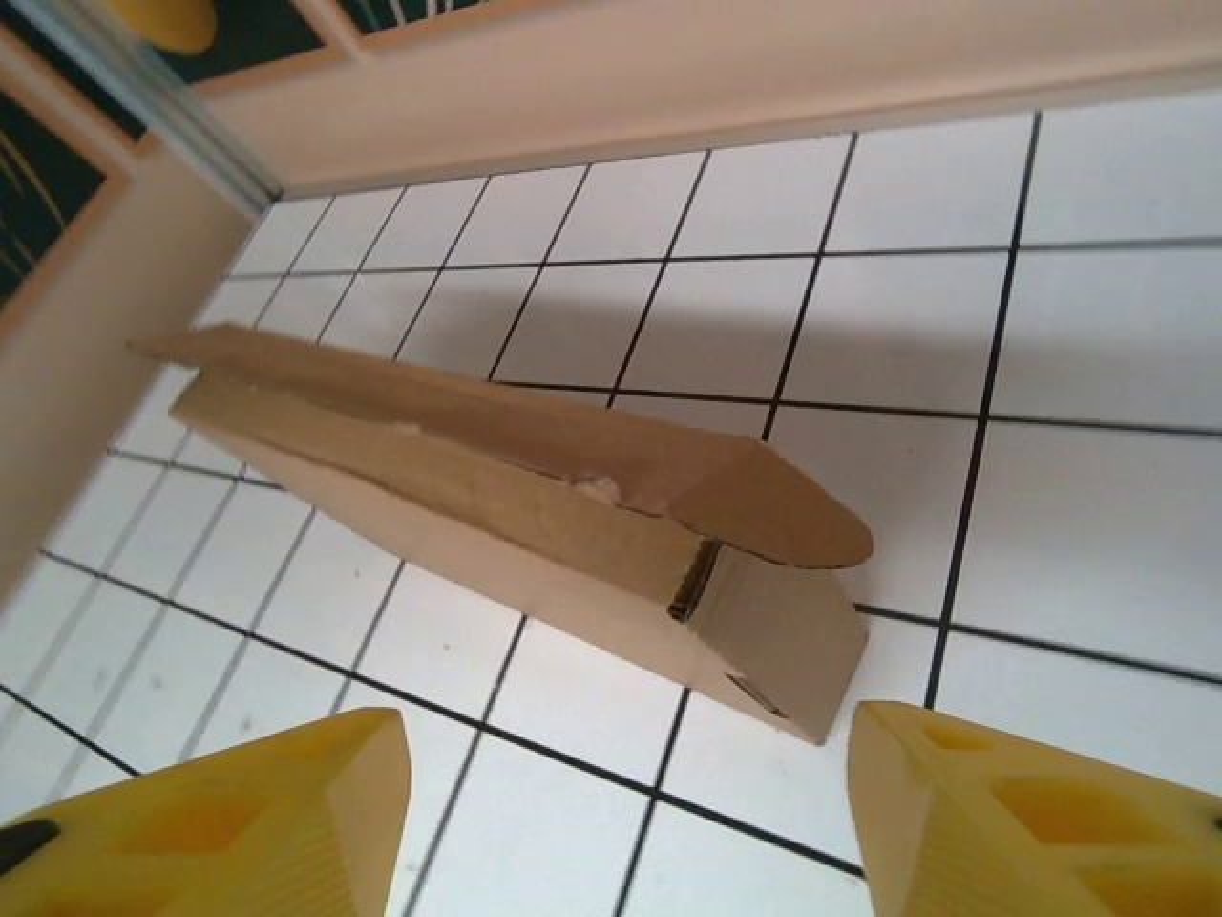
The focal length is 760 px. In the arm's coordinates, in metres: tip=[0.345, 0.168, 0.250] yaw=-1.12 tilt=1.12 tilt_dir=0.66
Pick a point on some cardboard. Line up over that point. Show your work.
Cardboard: at (676, 545)
Where the gripper would land: (896, 904)
Offset right in the picture ≈ -0.017 m
Offset up in the picture ≈ 0.070 m
Picture right, in the arm's axes = (cos(yaw), sin(yaw)) = (cos(-1.12), sin(-1.12)) = (0.436, -0.900)
Picture up, in the arm's axes = (-sin(yaw), cos(yaw)) = (0.900, 0.436)
Move = offset right × picture right + offset up × picture up = -0.017 × (0.436, -0.900) + 0.070 × (0.900, 0.436) = (0.056, 0.046) m
Target = tip + move = (0.345, 0.168) + (0.056, 0.046) = (0.401, 0.214) m
Distance to move = √(0.056² + 0.046²) = 0.072 m
Lined up before moving (within 0.02 m)? 0.072 ≥ 0.02, so no
